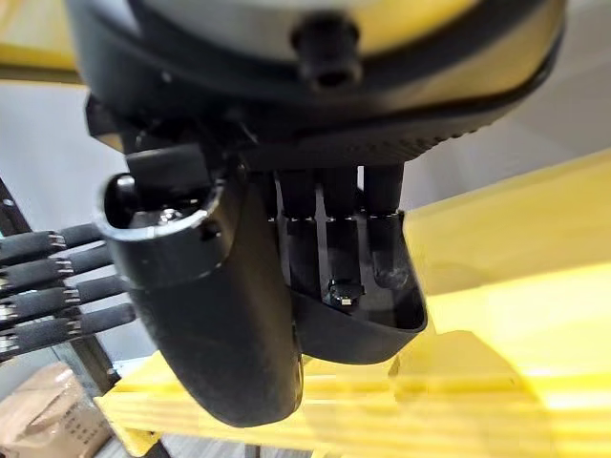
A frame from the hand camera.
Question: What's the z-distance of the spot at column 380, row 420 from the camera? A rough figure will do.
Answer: Its depth is about 6 in.

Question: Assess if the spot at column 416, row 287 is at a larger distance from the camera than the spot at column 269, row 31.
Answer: yes

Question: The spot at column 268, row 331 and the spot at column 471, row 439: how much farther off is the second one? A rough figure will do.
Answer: 3 in more distance.

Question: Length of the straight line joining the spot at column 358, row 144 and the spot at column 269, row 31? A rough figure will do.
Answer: 1 in or so.

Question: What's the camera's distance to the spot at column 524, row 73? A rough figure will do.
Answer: Close to 2 in.

